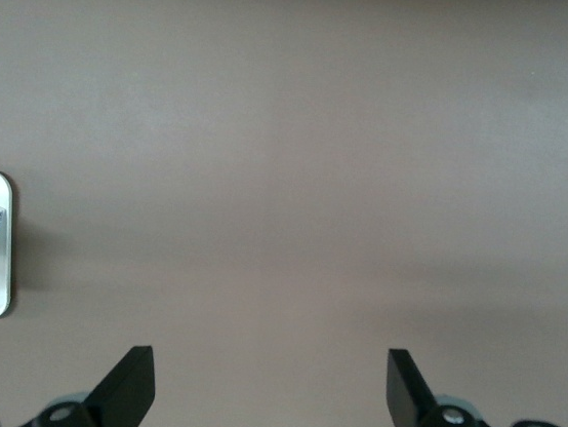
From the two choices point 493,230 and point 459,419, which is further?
point 493,230

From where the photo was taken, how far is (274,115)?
1.806 feet

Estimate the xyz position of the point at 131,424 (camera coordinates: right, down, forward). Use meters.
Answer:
(-0.050, 0.070, 0.132)

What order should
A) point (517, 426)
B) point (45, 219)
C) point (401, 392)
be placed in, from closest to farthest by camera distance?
point (517, 426)
point (401, 392)
point (45, 219)

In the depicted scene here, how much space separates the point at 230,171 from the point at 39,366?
0.414 meters

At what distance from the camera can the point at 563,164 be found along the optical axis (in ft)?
1.761

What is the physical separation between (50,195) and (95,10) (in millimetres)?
264

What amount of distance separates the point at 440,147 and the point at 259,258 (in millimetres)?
298

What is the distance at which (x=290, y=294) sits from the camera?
57.7 centimetres

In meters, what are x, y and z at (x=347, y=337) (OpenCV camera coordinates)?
(0.093, 0.182, 0.579)

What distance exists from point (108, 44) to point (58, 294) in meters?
0.364

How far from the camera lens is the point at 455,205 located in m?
0.551

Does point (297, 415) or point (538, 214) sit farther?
point (297, 415)

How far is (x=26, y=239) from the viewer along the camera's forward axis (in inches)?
23.13

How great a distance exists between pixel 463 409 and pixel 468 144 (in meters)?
0.505

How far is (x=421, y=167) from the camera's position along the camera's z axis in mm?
547

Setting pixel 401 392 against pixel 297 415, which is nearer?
pixel 401 392

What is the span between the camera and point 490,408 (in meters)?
0.579

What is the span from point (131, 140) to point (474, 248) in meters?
0.510

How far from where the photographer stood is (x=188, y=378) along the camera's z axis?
599 mm

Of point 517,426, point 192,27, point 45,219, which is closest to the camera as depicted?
point 517,426

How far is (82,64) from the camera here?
1.826 ft

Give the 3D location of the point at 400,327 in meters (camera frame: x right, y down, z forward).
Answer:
(0.171, 0.168, 0.574)
